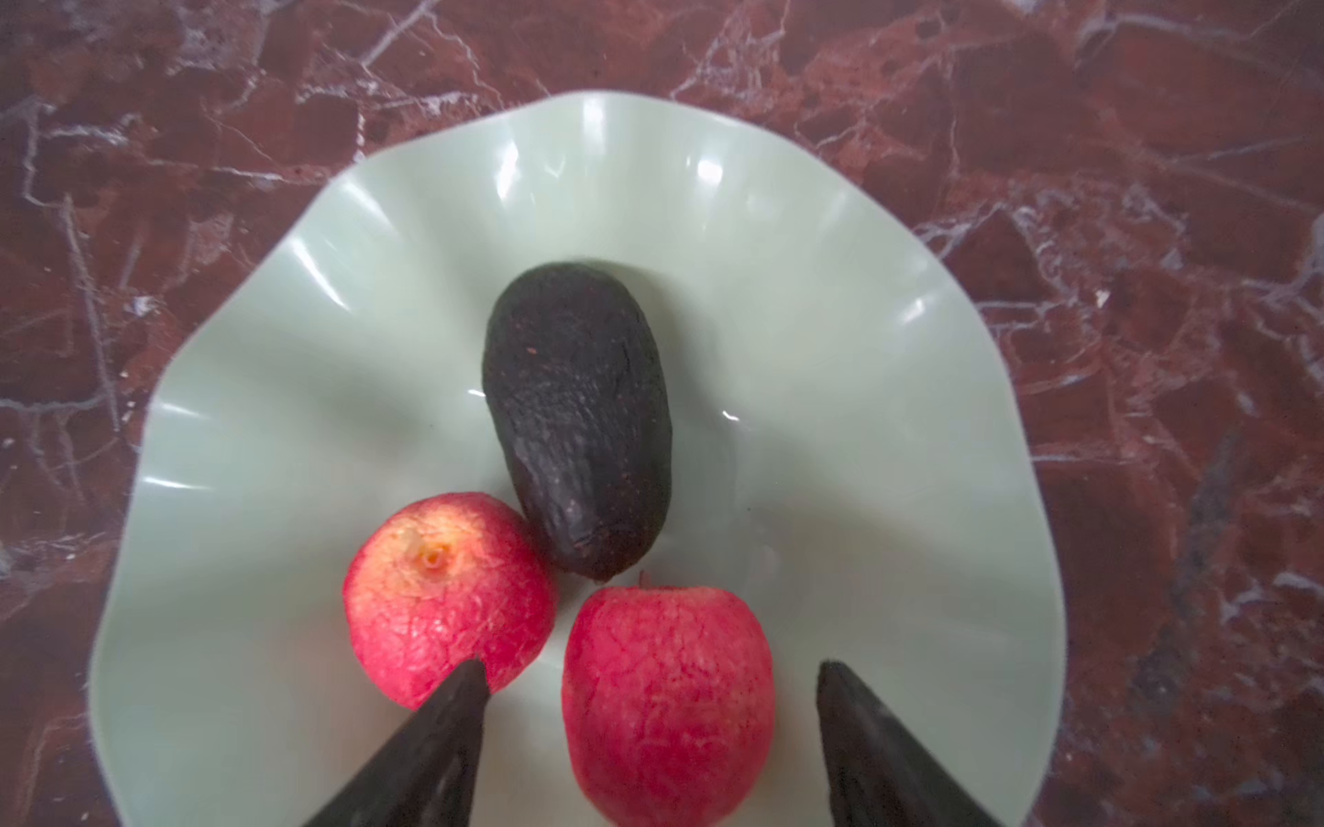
Q1. Would the dark pebbly avocado near (576, 415) make it through a 3 centimeters-wide passage?
A1. nope

Q2. Based on this photo, what's the distance between the pale green scalloped fruit bowl near (287, 300) and the dark pebbly avocado near (576, 415)? Round it.
A2. 10 centimeters

Q3. What's your best estimate of how long the dark pebbly avocado near (576, 415) is? Round it.
A3. 9 centimeters

